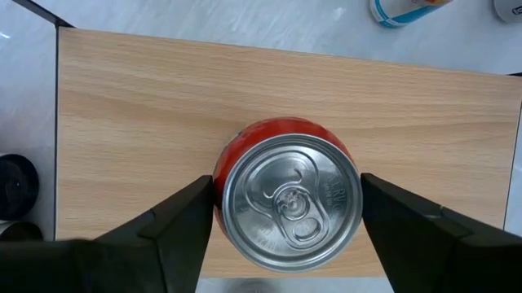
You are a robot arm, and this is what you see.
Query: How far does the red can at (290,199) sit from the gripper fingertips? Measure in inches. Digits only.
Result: 0.3
